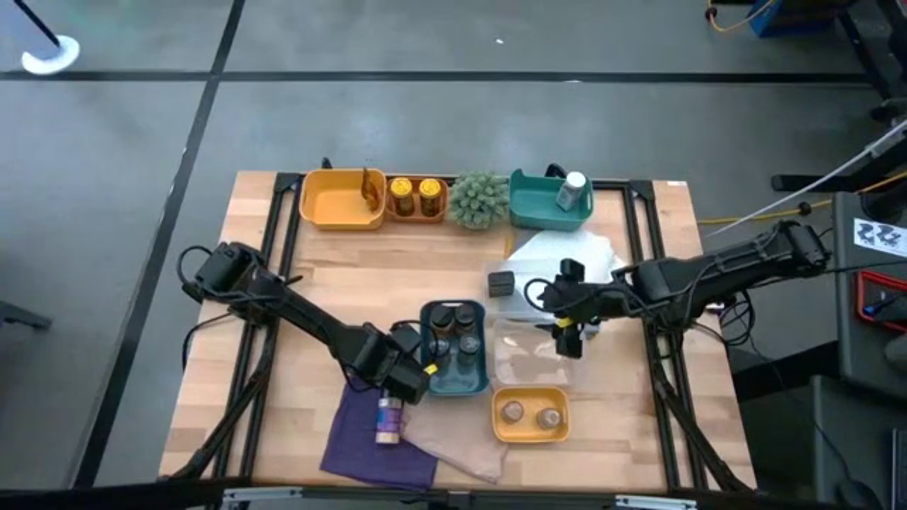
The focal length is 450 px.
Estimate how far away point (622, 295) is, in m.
0.707
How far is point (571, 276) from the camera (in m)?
0.844
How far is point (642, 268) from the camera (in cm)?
70.4
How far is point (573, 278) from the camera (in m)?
0.850
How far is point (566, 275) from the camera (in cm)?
84.2
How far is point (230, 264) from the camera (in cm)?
67.7
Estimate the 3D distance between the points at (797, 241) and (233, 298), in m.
0.872
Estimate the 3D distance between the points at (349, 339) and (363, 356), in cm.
3.5
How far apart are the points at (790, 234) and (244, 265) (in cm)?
86.1
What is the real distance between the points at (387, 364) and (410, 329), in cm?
13.1
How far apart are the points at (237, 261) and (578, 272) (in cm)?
58.7
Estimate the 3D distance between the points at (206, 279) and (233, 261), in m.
0.045
